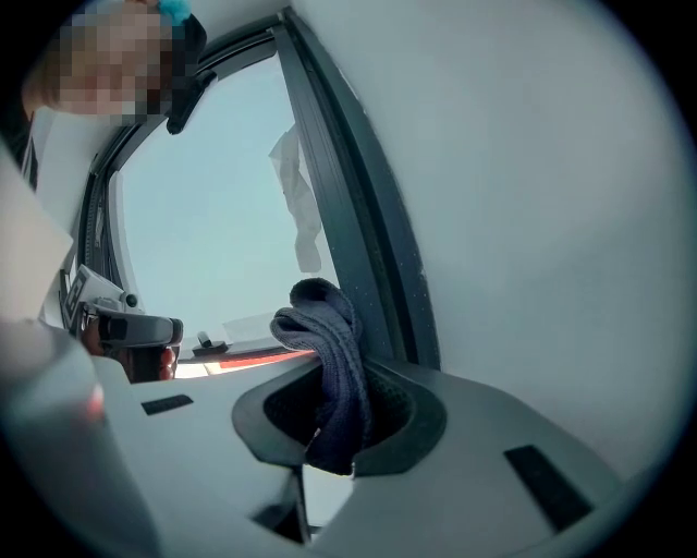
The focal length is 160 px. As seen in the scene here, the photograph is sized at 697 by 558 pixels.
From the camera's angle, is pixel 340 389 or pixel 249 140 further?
pixel 249 140

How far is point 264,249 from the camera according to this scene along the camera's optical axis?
0.316m

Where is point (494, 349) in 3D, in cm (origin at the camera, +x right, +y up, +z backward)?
(8.4, -4.2, -7.1)

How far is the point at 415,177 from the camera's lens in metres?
0.089

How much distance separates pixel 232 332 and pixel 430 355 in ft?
1.417

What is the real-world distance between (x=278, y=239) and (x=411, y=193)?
0.928 feet

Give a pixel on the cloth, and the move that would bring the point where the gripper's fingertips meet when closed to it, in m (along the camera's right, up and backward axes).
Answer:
(325, 341), offset (-0.007, 0.013, 0.013)

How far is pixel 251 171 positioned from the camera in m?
0.287

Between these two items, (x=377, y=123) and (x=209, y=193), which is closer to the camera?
(x=377, y=123)

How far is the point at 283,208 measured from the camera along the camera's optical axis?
301 mm

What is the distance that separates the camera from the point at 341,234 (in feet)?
0.420

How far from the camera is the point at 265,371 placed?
0.239ft

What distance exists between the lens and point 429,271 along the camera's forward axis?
103mm

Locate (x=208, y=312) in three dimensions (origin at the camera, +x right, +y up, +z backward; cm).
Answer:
(-35.4, -9.4, -33.9)

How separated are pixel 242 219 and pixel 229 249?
0.235 ft

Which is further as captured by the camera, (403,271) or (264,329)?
(264,329)

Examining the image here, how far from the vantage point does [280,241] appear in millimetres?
314

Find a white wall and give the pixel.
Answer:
(545, 196)

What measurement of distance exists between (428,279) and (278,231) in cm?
29.6
